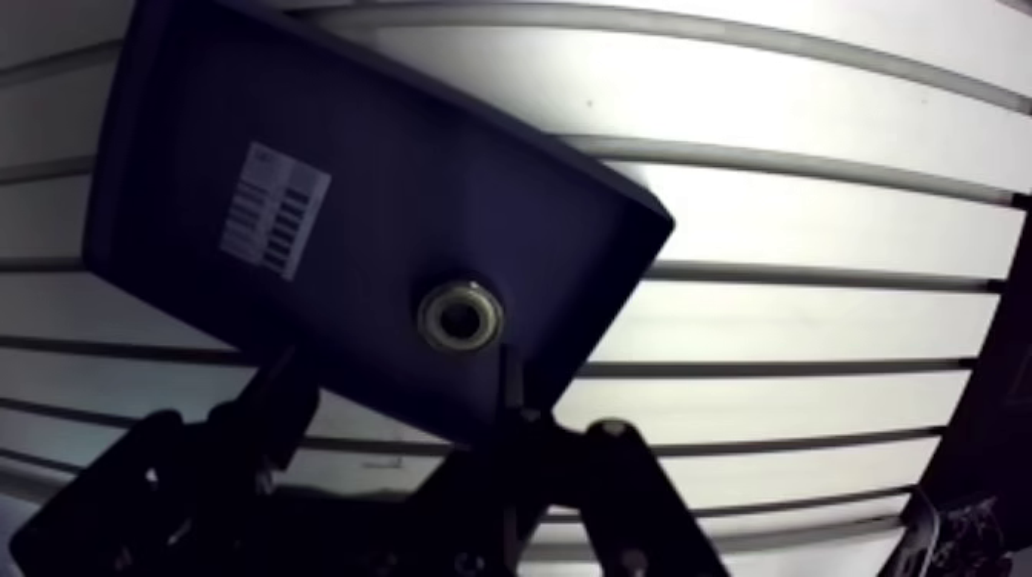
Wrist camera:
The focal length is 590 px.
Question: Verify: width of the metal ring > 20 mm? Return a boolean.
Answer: True

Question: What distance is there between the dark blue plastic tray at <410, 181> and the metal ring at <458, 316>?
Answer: 58 mm.

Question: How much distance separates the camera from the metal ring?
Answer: 238 mm.

